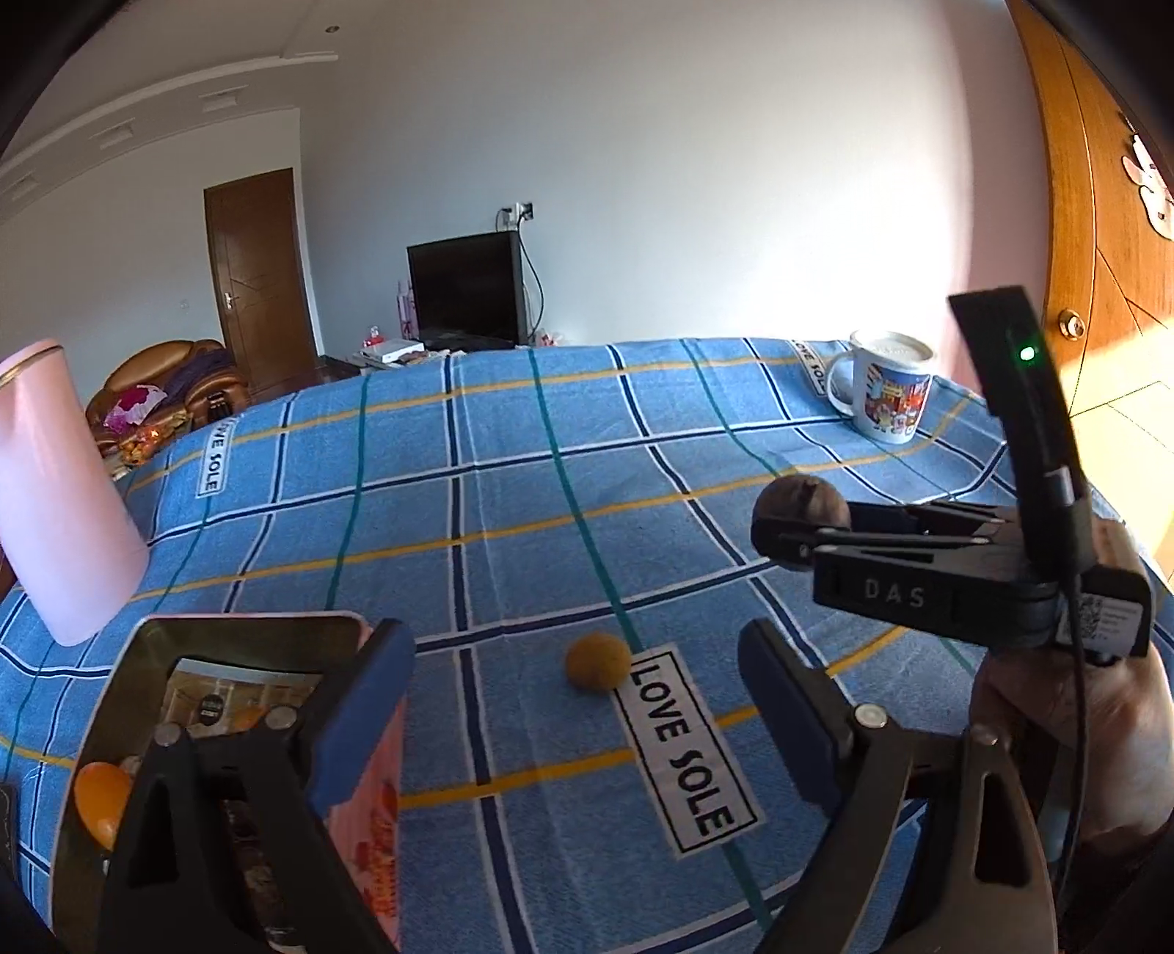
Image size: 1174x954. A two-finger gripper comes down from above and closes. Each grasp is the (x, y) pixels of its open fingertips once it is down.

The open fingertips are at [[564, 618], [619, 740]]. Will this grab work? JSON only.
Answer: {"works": true}

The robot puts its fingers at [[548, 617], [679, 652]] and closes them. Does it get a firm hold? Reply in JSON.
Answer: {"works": false, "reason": "slips"}

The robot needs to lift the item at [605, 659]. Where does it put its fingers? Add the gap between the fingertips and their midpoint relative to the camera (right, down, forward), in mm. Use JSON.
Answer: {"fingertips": [[542, 669], [654, 669]], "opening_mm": 48, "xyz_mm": [10, 72, 183]}

